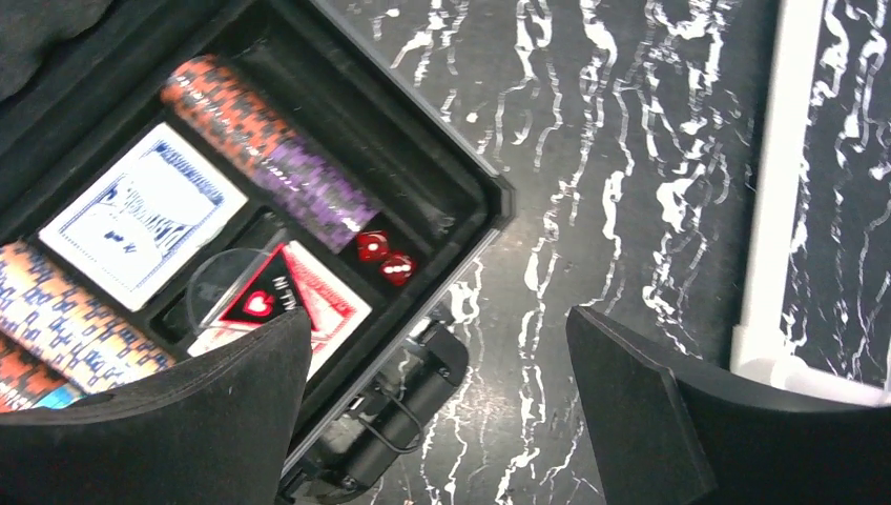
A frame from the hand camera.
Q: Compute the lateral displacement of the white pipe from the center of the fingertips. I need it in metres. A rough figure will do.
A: right by 0.24 metres
